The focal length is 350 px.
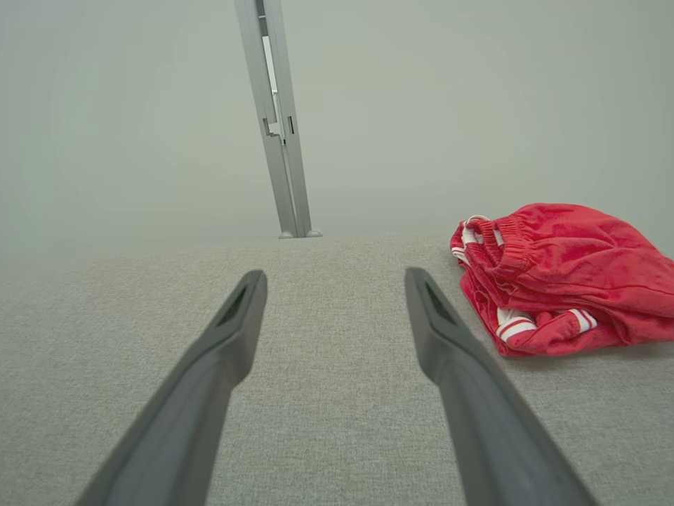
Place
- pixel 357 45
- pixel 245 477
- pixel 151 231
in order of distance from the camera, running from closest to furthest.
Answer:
pixel 245 477, pixel 357 45, pixel 151 231

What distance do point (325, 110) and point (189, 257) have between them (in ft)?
1.345

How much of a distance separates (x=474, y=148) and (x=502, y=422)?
0.745 metres

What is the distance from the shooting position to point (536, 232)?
32.2 centimetres

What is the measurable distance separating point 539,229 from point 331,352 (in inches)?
8.86

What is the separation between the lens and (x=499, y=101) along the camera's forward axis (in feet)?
2.210

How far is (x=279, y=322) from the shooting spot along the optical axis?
34.0 centimetres

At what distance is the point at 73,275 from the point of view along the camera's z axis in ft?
1.555

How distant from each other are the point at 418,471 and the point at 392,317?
0.139 metres

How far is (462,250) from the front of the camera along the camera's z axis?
0.395 m

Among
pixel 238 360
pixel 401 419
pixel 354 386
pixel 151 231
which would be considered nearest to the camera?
pixel 238 360

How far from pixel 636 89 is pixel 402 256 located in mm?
612

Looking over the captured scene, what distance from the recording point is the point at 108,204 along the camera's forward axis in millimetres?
831

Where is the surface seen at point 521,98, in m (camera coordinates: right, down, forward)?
(0.354, -0.297, 0.670)

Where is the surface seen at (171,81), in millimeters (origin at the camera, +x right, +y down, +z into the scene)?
(-339, -351, 687)

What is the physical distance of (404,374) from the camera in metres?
0.277

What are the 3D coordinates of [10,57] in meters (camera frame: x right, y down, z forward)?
(-0.694, -0.417, 0.670)

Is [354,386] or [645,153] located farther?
[645,153]

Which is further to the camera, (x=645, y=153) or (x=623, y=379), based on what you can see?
(x=645, y=153)

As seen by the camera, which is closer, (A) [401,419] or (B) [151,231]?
(A) [401,419]

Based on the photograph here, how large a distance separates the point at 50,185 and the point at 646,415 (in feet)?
3.684

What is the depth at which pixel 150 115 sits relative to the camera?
721mm

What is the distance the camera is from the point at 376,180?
766 mm
